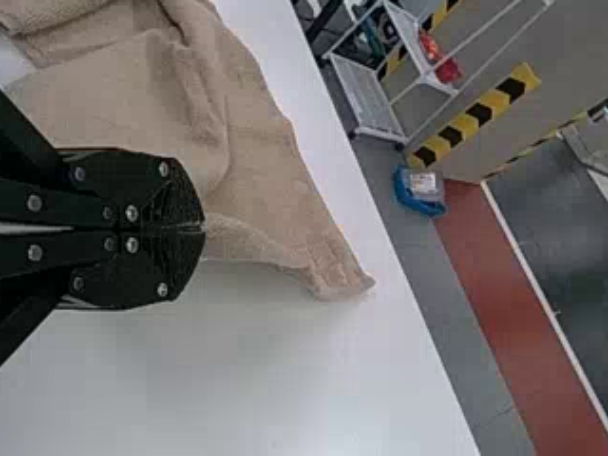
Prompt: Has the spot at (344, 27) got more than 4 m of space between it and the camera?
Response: no

